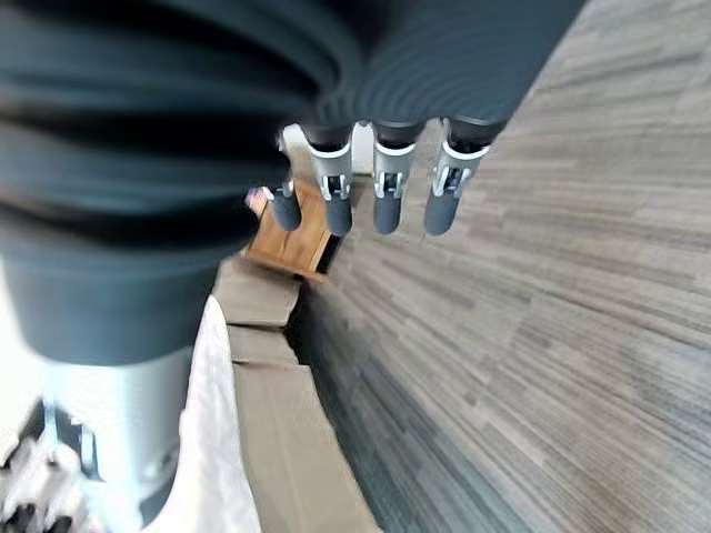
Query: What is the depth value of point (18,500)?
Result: around 15.5 cm
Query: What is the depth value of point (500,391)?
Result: around 72.1 cm
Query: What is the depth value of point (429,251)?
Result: around 103.8 cm
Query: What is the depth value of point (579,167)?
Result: around 71.1 cm
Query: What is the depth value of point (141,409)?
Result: around 9.4 cm
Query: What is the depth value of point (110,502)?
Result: around 12.0 cm
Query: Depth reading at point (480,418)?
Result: around 74.4 cm
